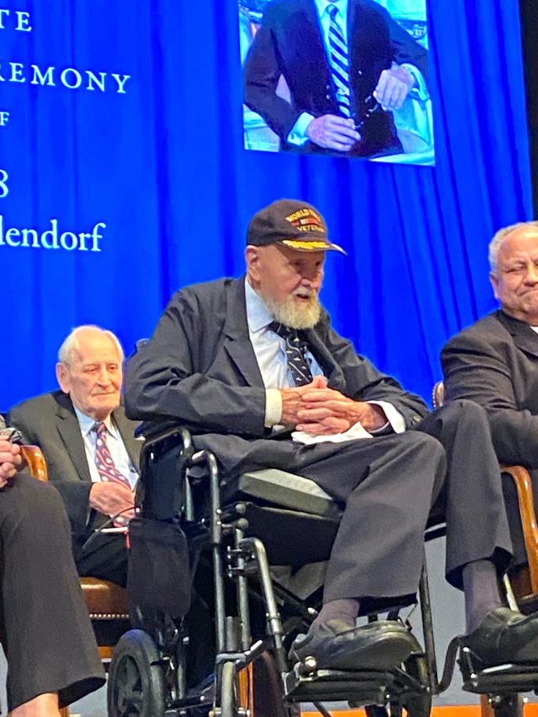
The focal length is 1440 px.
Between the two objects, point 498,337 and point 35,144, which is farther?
point 35,144

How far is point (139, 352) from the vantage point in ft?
9.25

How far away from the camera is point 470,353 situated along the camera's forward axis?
3.29 metres

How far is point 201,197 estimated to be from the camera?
4400 mm

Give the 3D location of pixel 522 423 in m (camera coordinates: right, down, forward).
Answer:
(0.53, 0.14, 3.06)

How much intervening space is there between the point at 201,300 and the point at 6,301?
1250 millimetres

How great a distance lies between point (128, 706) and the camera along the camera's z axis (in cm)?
270

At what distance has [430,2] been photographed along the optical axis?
16.0 feet

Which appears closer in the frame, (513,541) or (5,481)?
(5,481)

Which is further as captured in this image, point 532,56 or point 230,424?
point 532,56

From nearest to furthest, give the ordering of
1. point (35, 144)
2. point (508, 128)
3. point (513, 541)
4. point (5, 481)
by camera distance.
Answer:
point (5, 481)
point (513, 541)
point (35, 144)
point (508, 128)

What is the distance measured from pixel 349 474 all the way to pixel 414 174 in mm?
2308

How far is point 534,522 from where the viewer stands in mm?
2904

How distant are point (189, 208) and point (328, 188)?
0.50 metres

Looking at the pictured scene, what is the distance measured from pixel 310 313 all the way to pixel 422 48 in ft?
7.02

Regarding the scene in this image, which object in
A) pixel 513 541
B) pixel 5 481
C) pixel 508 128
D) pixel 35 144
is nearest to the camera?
pixel 5 481

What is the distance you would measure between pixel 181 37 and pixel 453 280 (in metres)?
1.20

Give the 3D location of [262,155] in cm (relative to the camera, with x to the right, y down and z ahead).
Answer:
(-2, -64, 453)

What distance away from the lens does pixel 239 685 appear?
2556mm

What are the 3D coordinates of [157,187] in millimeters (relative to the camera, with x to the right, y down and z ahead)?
(-337, -514, 4333)

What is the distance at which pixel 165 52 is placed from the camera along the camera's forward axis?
173 inches

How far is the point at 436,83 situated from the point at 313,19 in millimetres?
492

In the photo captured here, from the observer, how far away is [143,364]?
275 centimetres
